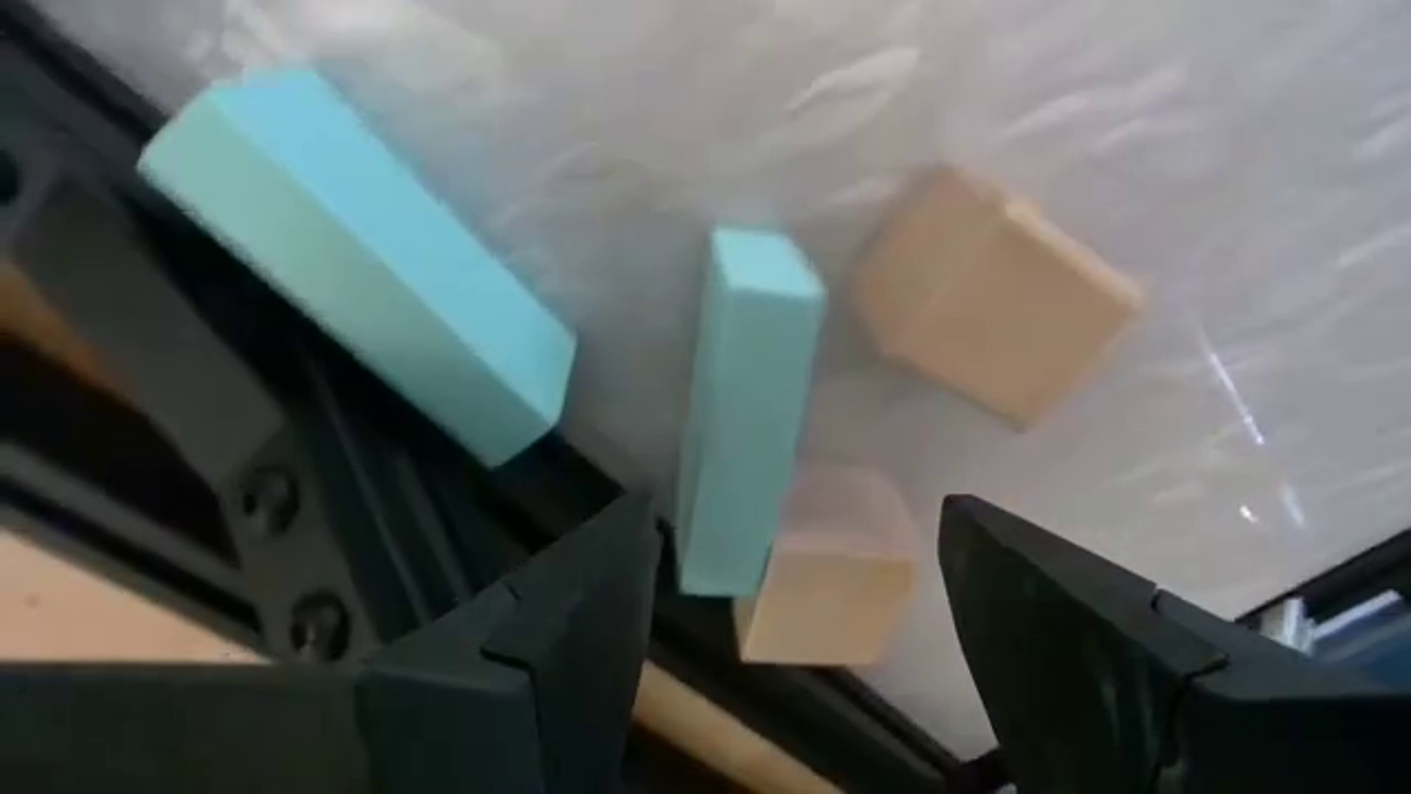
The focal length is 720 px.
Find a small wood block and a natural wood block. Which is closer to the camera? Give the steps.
Small wood block: at (827, 594), depth ≈ 13.2 cm
Natural wood block: at (993, 298), depth ≈ 11.1 cm
Depths: 11.1 < 13.2
Closer: natural wood block
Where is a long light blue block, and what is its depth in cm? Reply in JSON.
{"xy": [353, 252], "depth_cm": 9.5}
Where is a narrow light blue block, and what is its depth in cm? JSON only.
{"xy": [739, 409], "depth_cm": 11.3}
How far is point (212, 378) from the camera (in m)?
0.094
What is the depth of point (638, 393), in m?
0.147
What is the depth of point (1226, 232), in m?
0.145
